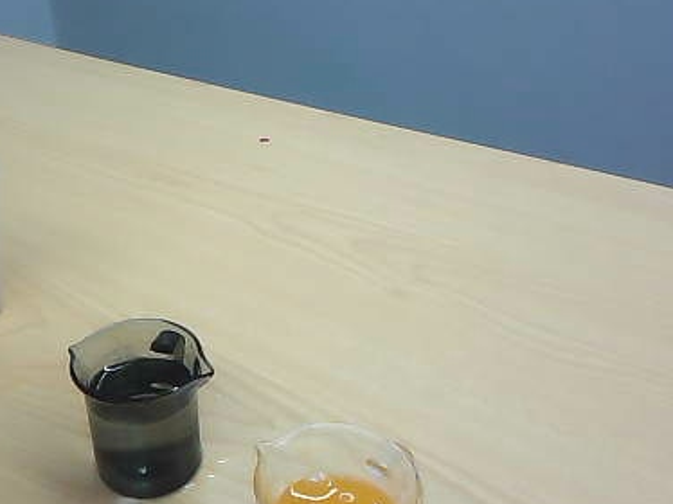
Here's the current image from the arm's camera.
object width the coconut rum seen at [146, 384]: 4.6 cm.
